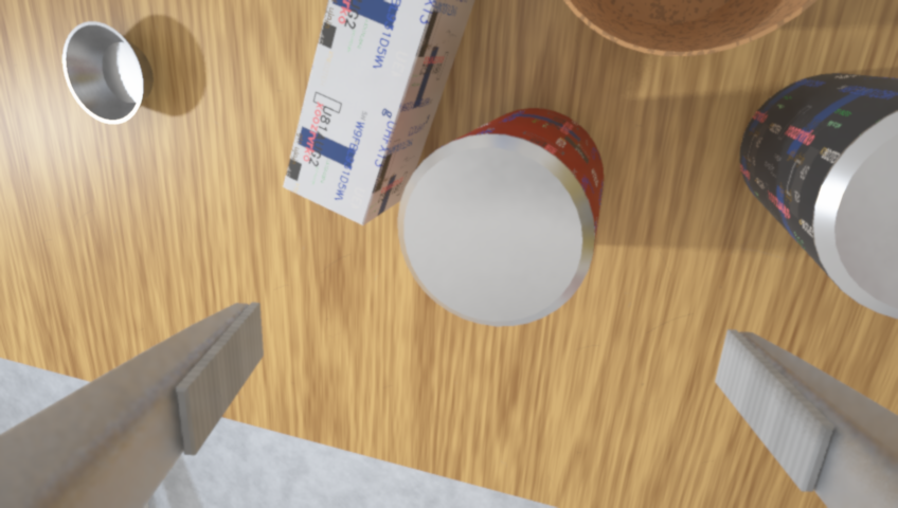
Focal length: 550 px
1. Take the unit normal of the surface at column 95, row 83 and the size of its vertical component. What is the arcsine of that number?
30°.
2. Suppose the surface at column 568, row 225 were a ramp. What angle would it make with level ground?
0°.
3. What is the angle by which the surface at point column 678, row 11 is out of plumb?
90°.
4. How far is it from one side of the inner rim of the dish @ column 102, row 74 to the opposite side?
5.5 cm.
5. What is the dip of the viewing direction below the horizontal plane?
64°.
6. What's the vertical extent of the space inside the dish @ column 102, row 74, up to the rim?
1.7 cm.
